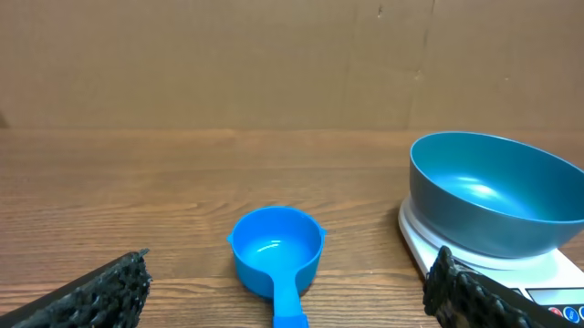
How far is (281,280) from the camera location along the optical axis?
0.235 meters

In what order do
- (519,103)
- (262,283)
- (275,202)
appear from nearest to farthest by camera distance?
(262,283) → (275,202) → (519,103)

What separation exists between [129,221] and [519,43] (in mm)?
746

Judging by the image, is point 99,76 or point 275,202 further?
point 99,76

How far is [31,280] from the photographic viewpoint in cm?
28.0

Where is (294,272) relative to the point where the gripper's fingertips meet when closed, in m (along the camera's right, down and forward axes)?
(0.002, 0.054, 0.145)

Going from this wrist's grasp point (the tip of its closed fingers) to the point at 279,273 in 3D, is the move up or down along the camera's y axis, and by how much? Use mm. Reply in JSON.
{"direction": "down", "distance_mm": 55}

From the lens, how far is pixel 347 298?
0.908ft

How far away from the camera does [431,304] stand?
0.321 ft

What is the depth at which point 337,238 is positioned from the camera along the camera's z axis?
0.346 meters

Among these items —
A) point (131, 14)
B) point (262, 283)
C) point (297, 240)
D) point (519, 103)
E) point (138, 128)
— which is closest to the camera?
point (262, 283)

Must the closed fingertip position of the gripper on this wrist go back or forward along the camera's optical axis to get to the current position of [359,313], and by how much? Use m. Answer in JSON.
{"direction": "forward", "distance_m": 0.168}

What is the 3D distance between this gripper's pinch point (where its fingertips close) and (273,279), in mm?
153

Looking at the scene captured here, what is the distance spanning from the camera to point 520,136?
625 millimetres

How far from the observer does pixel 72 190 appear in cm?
40.5

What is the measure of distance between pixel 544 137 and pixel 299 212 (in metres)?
0.632

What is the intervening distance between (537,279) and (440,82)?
1.413 feet

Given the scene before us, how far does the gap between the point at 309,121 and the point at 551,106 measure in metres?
0.537

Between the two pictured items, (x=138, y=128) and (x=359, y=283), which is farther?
(x=138, y=128)

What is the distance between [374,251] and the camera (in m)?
0.329

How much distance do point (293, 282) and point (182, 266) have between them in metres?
0.133

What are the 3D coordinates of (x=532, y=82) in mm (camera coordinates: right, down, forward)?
(503, -172, 616)

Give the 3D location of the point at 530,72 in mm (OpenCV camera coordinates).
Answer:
(490, -190, 605)

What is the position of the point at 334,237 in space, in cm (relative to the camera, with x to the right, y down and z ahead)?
(4.8, 8.5, 34.7)

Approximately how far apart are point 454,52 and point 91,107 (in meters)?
0.714

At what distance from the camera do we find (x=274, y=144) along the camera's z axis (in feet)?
1.807

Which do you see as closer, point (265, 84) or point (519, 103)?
point (265, 84)
